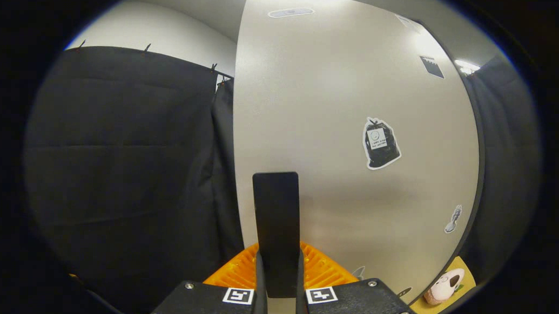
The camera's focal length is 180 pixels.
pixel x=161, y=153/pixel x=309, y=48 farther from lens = pixel x=161, y=153
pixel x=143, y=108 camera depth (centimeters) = 34.6
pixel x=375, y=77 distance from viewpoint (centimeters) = 15.4
